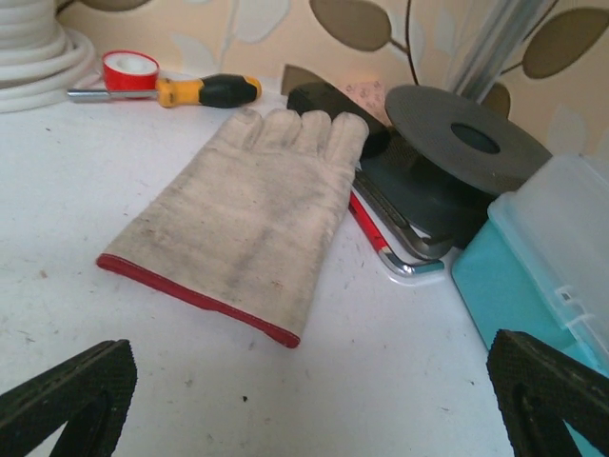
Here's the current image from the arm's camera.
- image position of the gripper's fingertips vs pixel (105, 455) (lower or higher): higher
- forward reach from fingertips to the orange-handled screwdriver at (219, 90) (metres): 0.33
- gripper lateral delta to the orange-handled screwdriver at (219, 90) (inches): 4 left
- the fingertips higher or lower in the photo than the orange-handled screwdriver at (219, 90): lower
